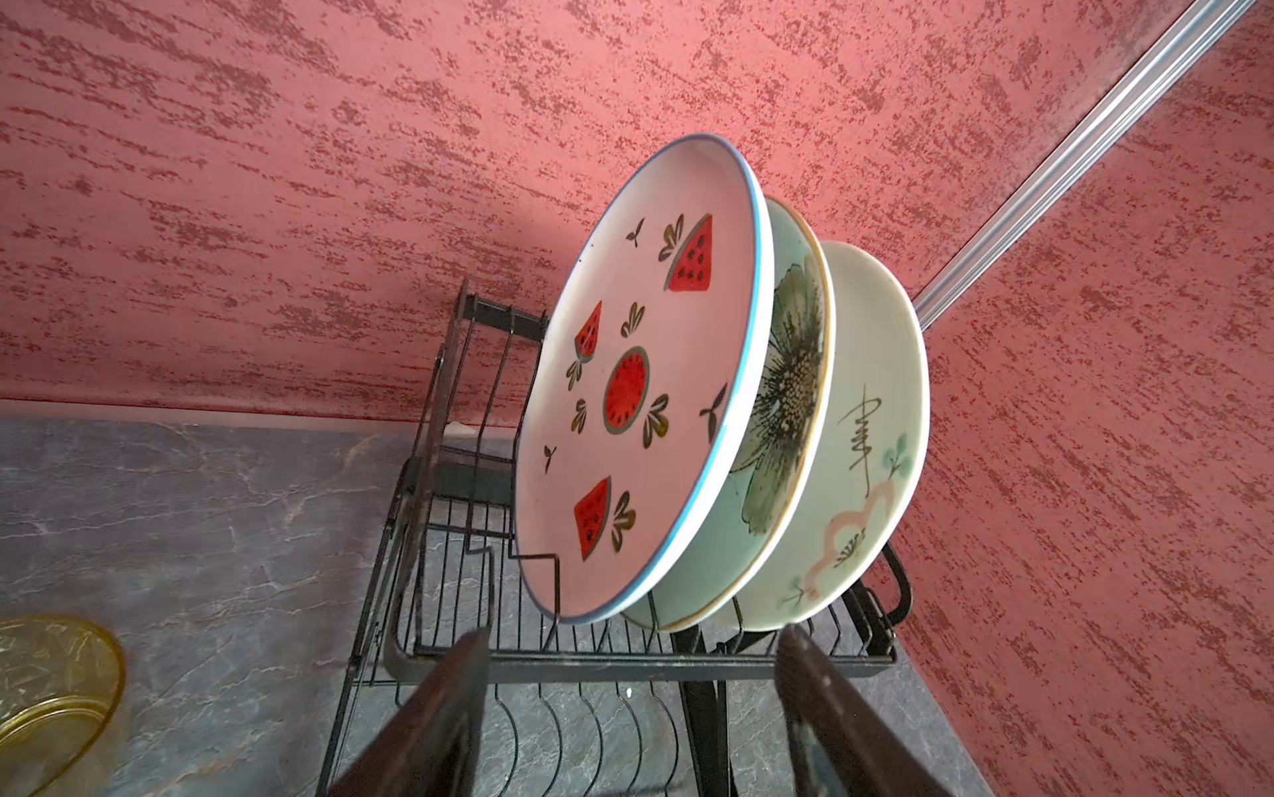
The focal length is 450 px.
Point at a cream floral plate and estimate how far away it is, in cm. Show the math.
Position in the image: (750, 516)
Opposite edges: (688, 625), (819, 245)
Size in pixels = sqrt((819 - 688)^2 + (625 - 245)^2) = 402 px
Actual size ≈ 13.7 cm
Distance from the camera = focal length * actual size / size in pixels = 450 * 13.7 / 402 = 15.3 cm
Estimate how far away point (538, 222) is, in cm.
39.8
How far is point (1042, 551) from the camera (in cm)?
57.8
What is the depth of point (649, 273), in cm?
22.0
